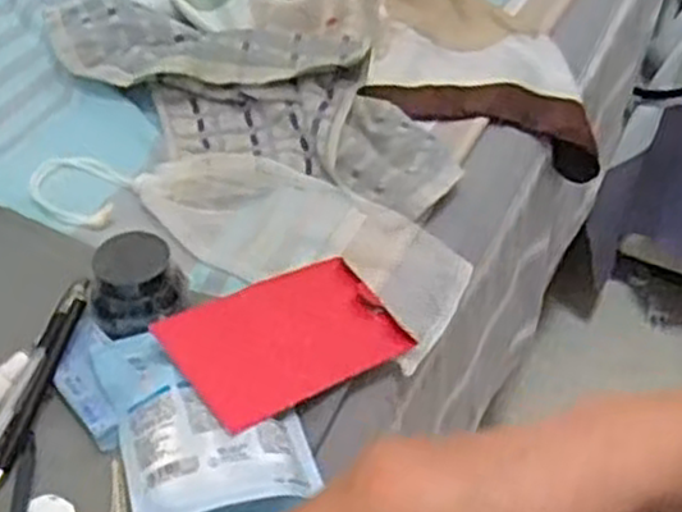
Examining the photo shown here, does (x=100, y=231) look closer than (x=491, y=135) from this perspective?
Yes

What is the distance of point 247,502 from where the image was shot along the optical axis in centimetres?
49.1

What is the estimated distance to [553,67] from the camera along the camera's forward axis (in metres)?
0.862

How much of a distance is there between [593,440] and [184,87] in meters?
0.521

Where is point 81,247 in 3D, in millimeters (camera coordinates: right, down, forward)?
(-184, -6, 649)

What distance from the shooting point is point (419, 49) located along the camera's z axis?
0.842 meters

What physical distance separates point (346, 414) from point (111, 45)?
0.389m

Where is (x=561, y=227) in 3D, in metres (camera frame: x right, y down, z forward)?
(0.245, -0.030, 1.066)

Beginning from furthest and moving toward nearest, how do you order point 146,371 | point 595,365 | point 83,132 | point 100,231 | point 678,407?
1. point 595,365
2. point 83,132
3. point 100,231
4. point 146,371
5. point 678,407

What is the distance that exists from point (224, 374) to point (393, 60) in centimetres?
38.8

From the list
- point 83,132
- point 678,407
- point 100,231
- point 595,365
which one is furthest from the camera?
point 595,365

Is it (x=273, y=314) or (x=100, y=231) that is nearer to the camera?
(x=273, y=314)

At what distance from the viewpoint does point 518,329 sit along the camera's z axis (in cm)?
91.7

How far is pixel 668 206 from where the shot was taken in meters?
1.155

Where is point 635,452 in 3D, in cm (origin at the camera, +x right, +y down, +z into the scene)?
(10.5, 7.1, 33.4)

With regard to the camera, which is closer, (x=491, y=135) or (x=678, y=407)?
(x=678, y=407)

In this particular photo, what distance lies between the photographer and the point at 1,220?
65.0 centimetres

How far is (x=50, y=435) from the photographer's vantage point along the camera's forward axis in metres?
0.533

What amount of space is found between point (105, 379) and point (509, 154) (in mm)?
412

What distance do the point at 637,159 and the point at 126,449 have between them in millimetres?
807

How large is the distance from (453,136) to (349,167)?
113mm

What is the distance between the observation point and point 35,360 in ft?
1.837

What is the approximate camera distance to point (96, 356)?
0.560 m
